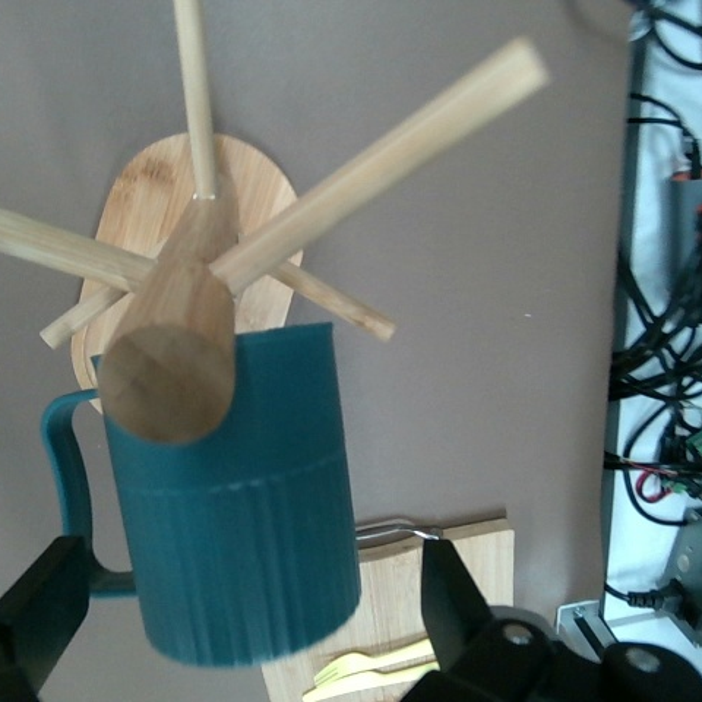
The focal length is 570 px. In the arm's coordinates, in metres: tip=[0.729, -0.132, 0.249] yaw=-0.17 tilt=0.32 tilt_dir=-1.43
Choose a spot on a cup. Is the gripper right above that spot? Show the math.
Cup: pixel (237, 515)
Going straight down, the gripper lands at: (237, 313)
Gap right in the picture ≈ -0.002 m
Gap up in the picture ≈ 0.042 m, ignoring height (the point only appears below the landing spot because of the viewpoint)
Picture right, in the arm's axes = (cos(yaw), sin(yaw)) = (cos(-0.17), sin(-0.17)) = (0.986, -0.169)
Picture up, in the arm's axes = (-sin(yaw), cos(yaw)) = (0.169, 0.986)
Move = gap right × picture right + gap up × picture up = -0.002 × (0.986, -0.169) + 0.042 × (0.169, 0.986) = (0.005, 0.042) m
Target = tip + move = (0.729, -0.132) + (0.005, 0.042) = (0.734, -0.090) m
Distance to move = √(0.005² + 0.042²) = 0.042 m
Lined up (within 0.02 m)? 0.042 ≥ 0.02, so no
